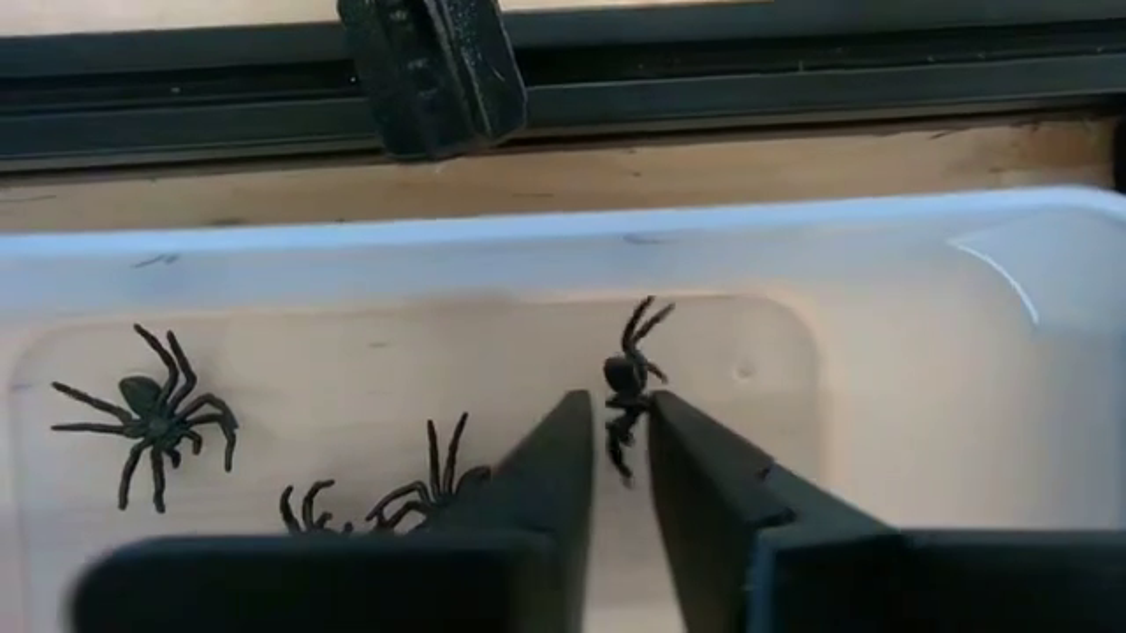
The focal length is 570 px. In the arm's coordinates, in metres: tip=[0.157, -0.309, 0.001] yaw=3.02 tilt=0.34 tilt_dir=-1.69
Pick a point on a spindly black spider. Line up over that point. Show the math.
Spindly black spider: pixel (627, 382)
Where the gripper would land: (627, 408)
Offset right in the image ~ -0.001 m
Offset up in the image ~ 0.005 m
Image right, in the arm's axes = (cos(yaw), sin(yaw)) = (cos(3.02), sin(3.02)) = (-0.993, 0.121)
Image up, in the arm's axes = (-sin(yaw), cos(yaw)) = (-0.121, -0.993)
Move = offset right * image right + offset up * image up = -0.001 * (-0.993, 0.121) + 0.005 * (-0.121, -0.993) = (0.000, -0.005) m
New position = tip + move = (0.157, -0.309) + (0.000, -0.005) = (0.157, -0.314) m
Length of the move = sqrt(0.000**2 + (-0.005)**2) = 0.005 m
Lined up before the move (within 0.02 m)? 0.005 < 0.02, so yes
